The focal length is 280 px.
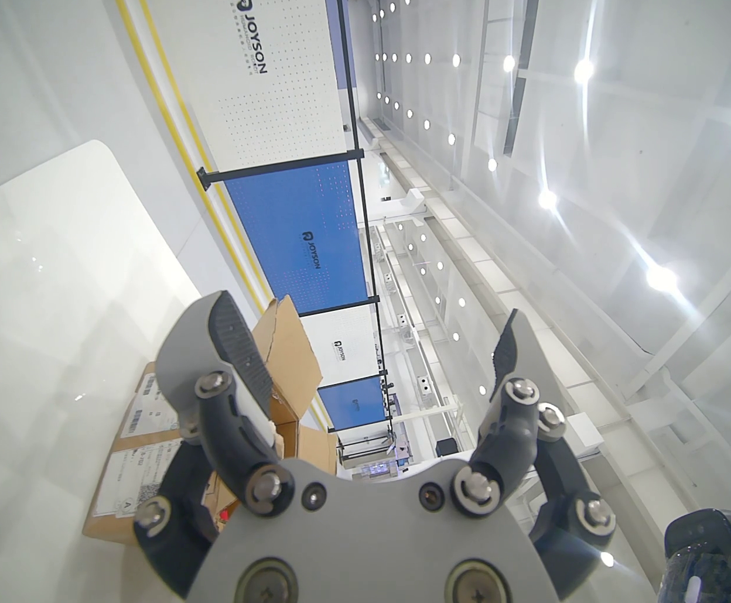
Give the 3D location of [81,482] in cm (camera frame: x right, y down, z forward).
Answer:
(-32.9, 20.9, 30.7)

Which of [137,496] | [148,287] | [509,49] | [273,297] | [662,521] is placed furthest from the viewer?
[509,49]

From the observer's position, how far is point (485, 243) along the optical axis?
973.0 centimetres

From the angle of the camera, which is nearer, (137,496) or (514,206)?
(137,496)

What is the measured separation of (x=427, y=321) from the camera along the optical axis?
35.367 ft

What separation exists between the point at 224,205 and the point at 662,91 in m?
7.495

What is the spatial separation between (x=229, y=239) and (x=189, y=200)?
48.1 cm

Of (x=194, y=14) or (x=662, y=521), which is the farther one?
(x=662, y=521)

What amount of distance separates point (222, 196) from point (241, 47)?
0.992 m

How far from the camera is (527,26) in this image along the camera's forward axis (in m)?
6.460

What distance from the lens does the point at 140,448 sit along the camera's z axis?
0.348 meters

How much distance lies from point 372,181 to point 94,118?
475.89 inches

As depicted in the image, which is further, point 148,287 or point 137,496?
point 148,287

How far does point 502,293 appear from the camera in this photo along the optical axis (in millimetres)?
8452

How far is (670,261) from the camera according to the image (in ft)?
16.875

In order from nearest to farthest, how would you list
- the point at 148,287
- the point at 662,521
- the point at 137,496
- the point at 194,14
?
the point at 137,496
the point at 148,287
the point at 194,14
the point at 662,521

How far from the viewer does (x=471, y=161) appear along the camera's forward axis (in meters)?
9.777

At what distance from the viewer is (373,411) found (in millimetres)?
4622

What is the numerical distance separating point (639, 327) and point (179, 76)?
9.186 metres

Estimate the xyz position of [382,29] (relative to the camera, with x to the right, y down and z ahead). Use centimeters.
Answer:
(64.5, -1141.7, 1104.9)

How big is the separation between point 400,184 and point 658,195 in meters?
9.333

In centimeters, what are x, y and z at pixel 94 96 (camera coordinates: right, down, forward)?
(-117.1, -87.9, 112.7)

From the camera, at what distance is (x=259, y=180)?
6.920ft
